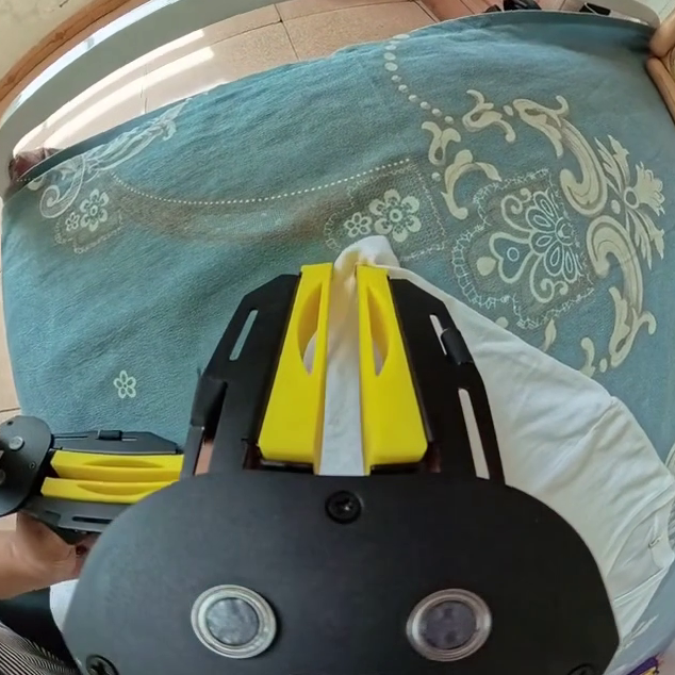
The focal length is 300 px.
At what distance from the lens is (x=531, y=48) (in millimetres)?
168

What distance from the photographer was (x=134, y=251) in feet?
0.64

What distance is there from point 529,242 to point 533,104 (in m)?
0.14

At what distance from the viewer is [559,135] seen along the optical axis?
0.18m

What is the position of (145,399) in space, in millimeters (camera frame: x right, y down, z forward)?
(-142, 52, 199)

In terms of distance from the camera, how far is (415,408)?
7.3 centimetres

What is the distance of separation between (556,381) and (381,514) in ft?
0.65

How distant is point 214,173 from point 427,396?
0.21 metres

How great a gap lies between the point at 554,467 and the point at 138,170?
407 mm

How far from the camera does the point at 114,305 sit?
19.7 cm

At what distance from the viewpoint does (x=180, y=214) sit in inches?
7.62

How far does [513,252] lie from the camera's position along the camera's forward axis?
0.19 metres

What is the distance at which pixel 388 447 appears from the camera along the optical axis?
2.61 inches

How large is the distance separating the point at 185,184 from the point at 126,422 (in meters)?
0.19

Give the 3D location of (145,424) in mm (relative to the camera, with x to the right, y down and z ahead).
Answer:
(-144, 71, 200)

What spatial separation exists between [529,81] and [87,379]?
0.47 meters

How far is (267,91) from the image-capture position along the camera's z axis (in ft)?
0.62

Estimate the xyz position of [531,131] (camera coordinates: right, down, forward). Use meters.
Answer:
(0.166, -0.165, 0.179)
